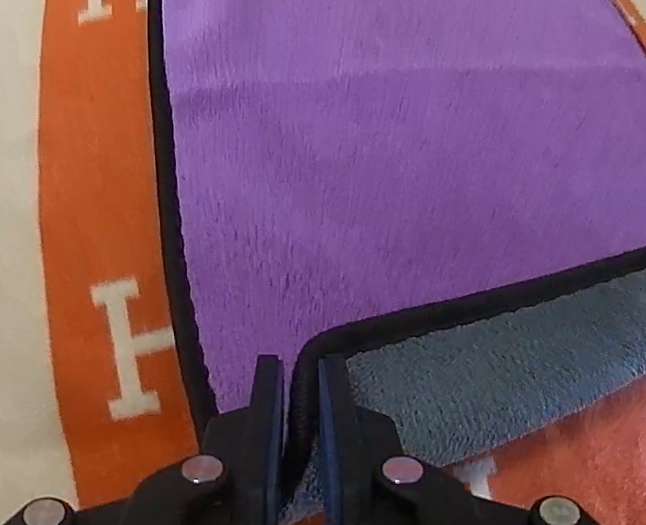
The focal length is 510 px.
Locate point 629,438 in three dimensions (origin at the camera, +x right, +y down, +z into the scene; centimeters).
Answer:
(13.0, 7.5, 17.7)

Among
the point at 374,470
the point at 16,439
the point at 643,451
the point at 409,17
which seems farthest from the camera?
the point at 409,17

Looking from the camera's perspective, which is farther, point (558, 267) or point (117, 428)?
point (558, 267)

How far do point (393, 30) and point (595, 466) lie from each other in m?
0.21

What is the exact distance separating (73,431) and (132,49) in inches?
6.13

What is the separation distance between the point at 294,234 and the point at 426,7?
13.9cm

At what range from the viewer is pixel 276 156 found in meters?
0.18

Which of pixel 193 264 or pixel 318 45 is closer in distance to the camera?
pixel 193 264

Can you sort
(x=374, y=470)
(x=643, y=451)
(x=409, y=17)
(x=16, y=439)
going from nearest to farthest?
(x=374, y=470) < (x=16, y=439) < (x=643, y=451) < (x=409, y=17)

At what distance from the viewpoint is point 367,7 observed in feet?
0.71

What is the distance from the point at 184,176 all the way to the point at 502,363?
123 millimetres

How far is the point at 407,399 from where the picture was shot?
129 mm

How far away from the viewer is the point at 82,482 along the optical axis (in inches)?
5.48

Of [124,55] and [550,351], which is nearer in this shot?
[550,351]

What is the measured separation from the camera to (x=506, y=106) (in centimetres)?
21.3

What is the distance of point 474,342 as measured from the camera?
0.452 feet

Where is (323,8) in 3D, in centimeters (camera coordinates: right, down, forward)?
(0.1, -11.6, 21.2)

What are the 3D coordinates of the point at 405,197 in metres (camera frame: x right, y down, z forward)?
(0.031, -0.024, 0.188)

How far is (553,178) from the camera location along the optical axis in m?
0.20

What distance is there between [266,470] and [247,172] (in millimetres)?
123

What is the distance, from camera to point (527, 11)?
0.790ft

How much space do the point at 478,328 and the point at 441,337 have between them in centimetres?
1.2

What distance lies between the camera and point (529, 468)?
0.545 ft
